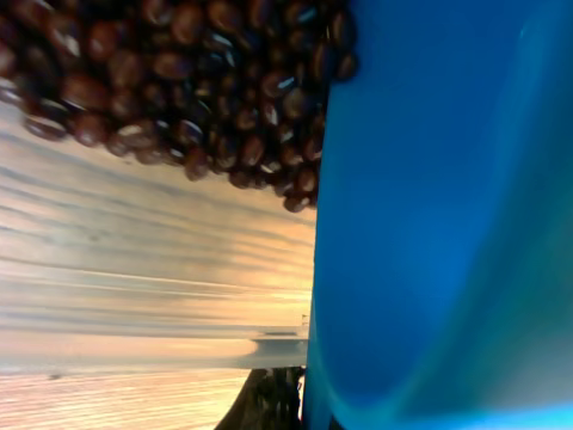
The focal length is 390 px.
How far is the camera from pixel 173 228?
132 mm

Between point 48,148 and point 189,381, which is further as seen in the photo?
point 189,381

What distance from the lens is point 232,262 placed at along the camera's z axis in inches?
5.97

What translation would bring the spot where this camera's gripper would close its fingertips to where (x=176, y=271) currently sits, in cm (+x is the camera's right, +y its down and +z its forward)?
(-4.5, -1.4, 4.9)

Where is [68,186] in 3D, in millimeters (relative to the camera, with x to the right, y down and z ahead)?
(-61, -8, 111)

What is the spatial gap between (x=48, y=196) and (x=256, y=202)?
0.06 m

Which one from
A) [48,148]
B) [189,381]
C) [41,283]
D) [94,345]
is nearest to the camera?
[48,148]

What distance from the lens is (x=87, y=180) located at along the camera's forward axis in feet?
0.37

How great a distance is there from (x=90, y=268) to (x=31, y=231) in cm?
2.1

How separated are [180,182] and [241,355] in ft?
0.34

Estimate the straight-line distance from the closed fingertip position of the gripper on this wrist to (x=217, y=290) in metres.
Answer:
0.07

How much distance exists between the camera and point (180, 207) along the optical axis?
0.423 feet

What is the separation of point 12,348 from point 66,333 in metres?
0.02

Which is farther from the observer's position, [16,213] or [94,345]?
[94,345]

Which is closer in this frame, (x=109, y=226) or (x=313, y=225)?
(x=109, y=226)

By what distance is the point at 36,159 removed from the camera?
104 millimetres

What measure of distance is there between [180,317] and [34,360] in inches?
2.00

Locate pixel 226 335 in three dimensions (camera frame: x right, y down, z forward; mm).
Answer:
(-27, 54, 175)

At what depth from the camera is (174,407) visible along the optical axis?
193 mm

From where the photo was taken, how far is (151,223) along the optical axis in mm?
128

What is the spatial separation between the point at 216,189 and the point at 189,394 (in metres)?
0.12

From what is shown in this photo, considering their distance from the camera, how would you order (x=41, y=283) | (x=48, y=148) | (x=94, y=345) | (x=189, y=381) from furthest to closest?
(x=189, y=381) → (x=94, y=345) → (x=41, y=283) → (x=48, y=148)

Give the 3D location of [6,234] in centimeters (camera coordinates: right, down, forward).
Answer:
(-7.8, 0.6, 11.2)

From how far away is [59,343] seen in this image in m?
0.14

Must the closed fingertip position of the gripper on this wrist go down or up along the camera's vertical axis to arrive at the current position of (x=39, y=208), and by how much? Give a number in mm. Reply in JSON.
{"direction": "up", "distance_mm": 36}

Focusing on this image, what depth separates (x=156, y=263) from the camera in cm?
13.8
